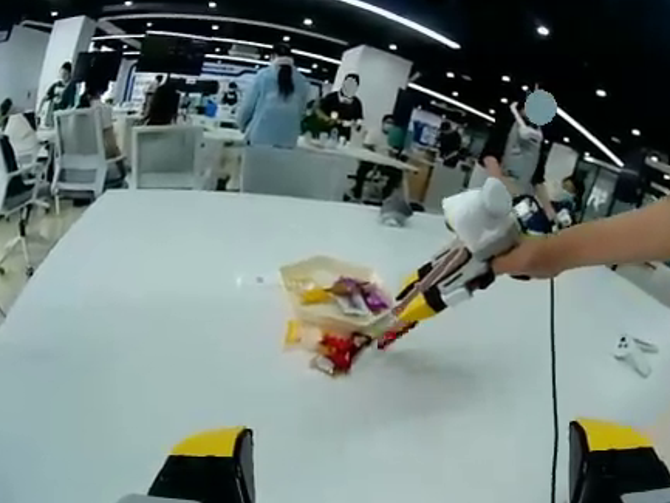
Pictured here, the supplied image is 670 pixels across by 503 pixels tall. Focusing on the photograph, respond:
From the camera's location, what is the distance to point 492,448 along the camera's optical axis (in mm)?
313

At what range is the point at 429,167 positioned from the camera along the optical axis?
466.0 centimetres

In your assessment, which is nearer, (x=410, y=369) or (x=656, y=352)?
(x=410, y=369)

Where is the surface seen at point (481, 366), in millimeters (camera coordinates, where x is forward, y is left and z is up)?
(468, -232, -185)

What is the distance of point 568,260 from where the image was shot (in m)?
0.30

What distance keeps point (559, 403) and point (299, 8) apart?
5700 mm

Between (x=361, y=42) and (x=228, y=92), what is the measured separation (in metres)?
2.61

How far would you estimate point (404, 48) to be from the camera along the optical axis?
15.936 feet

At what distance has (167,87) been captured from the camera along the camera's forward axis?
177.4 cm

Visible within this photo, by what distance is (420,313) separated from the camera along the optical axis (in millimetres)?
384

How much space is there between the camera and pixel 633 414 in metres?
0.35

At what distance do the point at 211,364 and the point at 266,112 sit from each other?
83.34 inches

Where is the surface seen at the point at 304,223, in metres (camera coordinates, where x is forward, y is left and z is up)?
(0.930, 0.089, 0.079)

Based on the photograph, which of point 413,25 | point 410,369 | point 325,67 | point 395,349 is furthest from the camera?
point 325,67

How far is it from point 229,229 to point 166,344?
432 millimetres

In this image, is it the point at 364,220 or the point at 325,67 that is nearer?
the point at 364,220

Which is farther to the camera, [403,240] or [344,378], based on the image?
[403,240]

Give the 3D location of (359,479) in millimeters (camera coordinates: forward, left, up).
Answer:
(269, -14, -224)

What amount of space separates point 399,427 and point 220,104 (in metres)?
6.21

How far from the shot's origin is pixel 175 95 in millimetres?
1793

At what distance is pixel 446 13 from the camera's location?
327.3cm

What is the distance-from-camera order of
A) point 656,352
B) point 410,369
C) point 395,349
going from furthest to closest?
point 656,352
point 395,349
point 410,369

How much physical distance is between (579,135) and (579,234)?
611.8 cm
